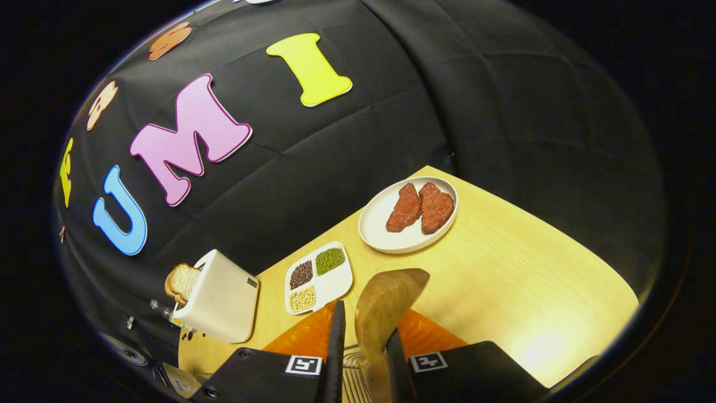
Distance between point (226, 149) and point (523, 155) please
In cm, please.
96.2 centimetres
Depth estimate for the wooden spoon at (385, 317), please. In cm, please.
9.5 centimetres
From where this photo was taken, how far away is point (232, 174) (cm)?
49.1 centimetres
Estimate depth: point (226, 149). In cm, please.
46.4 centimetres
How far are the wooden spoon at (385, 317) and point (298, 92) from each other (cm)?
61.1 centimetres
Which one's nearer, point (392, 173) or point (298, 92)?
Point (298, 92)
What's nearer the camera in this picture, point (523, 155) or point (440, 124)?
Point (523, 155)
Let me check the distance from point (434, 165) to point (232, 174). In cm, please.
69.4 centimetres
